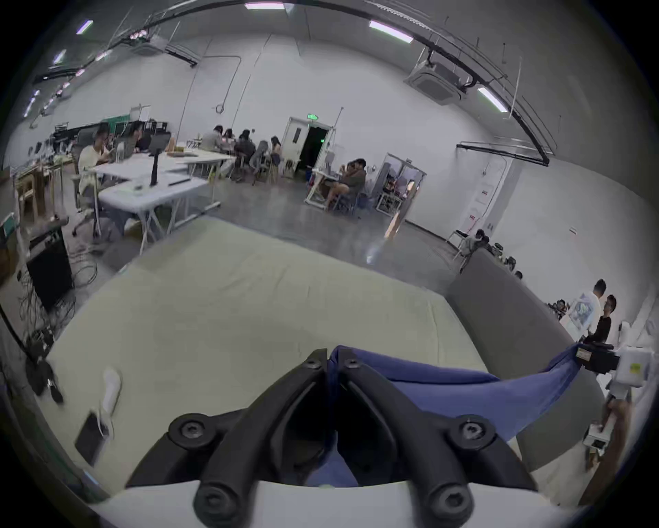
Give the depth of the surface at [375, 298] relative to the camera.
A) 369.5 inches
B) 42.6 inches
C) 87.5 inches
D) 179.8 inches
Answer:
B
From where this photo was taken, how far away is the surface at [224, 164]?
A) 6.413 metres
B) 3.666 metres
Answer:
B
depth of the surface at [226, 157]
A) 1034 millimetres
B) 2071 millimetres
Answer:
B
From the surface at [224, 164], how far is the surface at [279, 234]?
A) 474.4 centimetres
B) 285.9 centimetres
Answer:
B
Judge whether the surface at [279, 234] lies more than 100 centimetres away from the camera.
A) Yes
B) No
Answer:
A
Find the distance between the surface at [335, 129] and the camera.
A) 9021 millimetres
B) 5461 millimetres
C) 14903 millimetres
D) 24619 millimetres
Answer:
B
